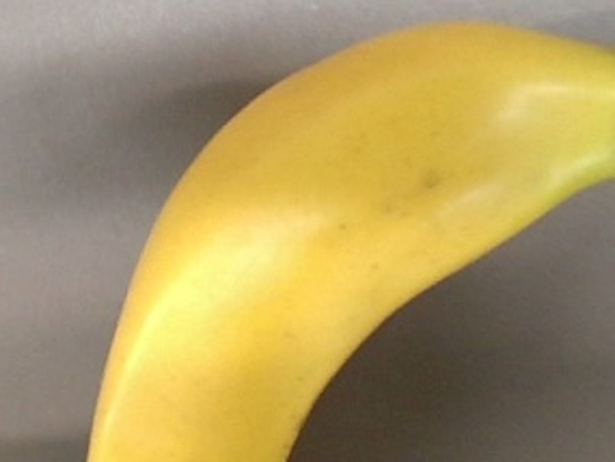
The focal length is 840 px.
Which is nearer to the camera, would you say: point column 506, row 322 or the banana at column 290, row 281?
the banana at column 290, row 281
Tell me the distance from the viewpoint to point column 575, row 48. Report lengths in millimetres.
124 mm
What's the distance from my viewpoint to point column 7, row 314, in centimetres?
17.5 cm
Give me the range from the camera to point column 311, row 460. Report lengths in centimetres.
18.4 cm
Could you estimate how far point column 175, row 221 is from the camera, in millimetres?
124 mm
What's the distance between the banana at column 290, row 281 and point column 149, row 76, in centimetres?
6.5 cm
